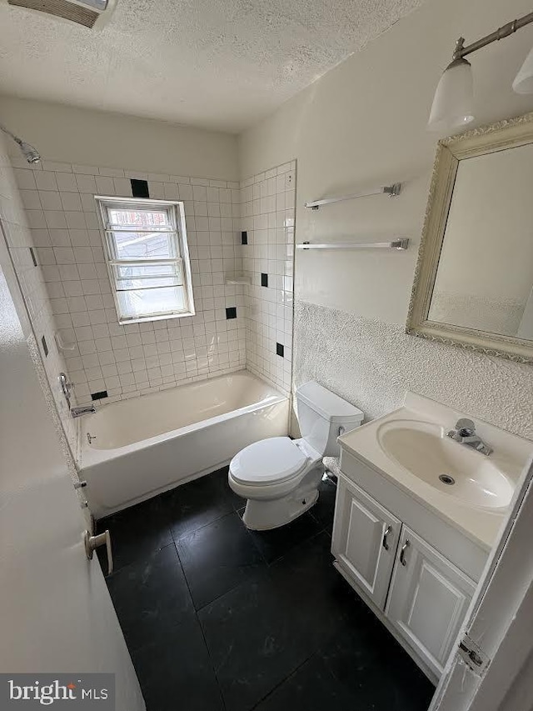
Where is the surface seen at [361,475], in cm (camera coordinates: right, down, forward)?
(38, 48, 117)

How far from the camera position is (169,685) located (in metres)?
1.11

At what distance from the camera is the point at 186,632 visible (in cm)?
126

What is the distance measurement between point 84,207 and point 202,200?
809 mm

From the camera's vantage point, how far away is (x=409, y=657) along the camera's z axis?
46.0 inches

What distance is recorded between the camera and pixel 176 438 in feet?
6.21

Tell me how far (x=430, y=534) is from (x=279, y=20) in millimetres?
1922

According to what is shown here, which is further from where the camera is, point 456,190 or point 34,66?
point 34,66

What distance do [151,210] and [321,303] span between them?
4.97 ft

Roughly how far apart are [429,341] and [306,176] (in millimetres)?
1181

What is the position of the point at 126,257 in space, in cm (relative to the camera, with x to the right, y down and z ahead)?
(-106, -74, 221)

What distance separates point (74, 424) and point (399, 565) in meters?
1.97

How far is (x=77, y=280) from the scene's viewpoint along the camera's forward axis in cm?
200

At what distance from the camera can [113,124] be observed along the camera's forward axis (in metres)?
1.87

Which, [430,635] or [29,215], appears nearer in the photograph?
[430,635]

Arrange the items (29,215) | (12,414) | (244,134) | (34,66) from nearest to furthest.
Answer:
(12,414)
(34,66)
(29,215)
(244,134)

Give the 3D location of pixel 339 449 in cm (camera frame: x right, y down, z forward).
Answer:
(40, 52, 163)

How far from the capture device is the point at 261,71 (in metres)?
1.43

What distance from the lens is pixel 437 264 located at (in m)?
1.20

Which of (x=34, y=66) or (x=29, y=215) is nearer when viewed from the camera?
(x=34, y=66)

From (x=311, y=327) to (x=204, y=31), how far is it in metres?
1.44

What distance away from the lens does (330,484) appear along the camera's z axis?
2021 millimetres

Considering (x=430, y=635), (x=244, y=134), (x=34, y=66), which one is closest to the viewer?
(x=430, y=635)
